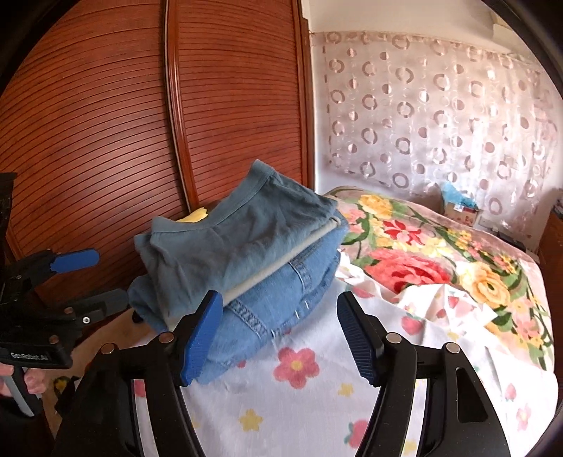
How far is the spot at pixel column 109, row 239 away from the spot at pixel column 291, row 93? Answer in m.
roughly 1.32 metres
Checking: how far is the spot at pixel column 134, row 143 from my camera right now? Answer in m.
Looks like 0.67 metres.
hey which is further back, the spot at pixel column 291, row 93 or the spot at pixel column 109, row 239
My answer is the spot at pixel column 291, row 93.
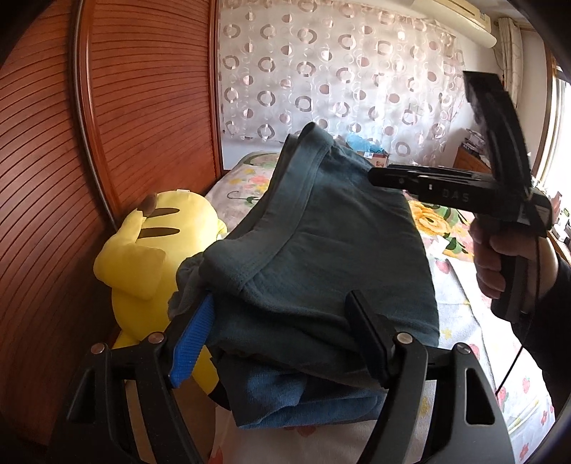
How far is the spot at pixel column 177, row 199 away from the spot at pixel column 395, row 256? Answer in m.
roughly 0.53 metres
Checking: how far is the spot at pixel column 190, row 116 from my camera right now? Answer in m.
Looks like 0.78 metres.
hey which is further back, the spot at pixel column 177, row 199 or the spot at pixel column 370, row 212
My answer is the spot at pixel column 177, row 199.
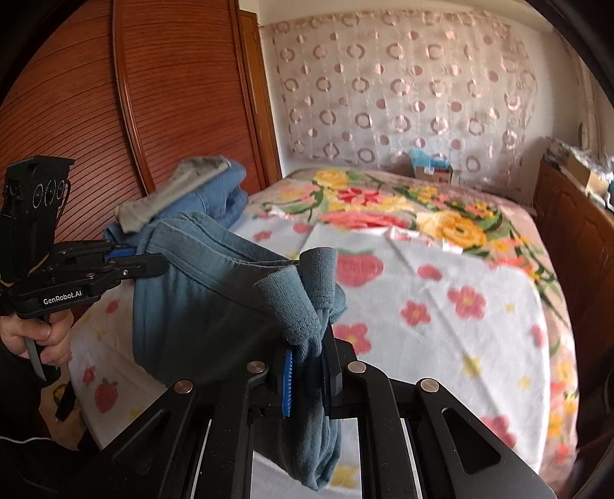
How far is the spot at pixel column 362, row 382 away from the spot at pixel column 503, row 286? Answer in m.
roughly 0.29 metres
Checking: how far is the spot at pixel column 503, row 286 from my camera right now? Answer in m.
Looks like 0.24 metres.
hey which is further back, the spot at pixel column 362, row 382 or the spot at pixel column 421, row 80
My answer is the spot at pixel column 421, row 80.
